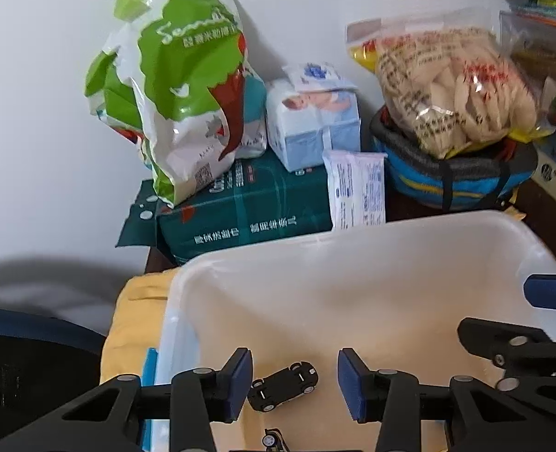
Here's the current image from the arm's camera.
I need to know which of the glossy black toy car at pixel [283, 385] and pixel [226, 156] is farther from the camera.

pixel [226, 156]

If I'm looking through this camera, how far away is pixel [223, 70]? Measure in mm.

385

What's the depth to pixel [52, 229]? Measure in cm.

62.4

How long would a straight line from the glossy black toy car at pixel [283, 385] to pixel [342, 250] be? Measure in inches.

5.3

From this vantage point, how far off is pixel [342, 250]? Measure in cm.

24.8

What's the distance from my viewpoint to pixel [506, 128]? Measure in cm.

39.4

